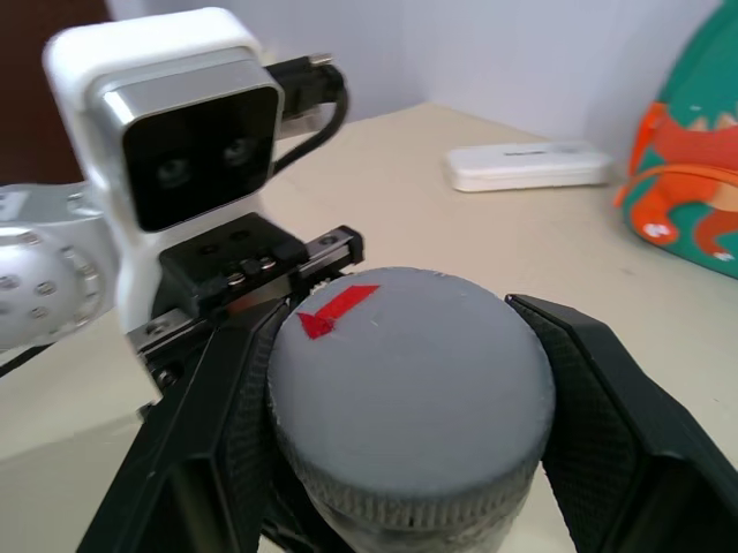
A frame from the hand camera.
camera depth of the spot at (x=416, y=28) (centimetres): 80.0
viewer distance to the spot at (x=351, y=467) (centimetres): 6.6
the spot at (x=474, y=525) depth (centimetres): 6.9
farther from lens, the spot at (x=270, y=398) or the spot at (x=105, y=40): spot at (x=105, y=40)
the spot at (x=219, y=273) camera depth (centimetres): 12.8
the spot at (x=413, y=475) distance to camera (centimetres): 6.4
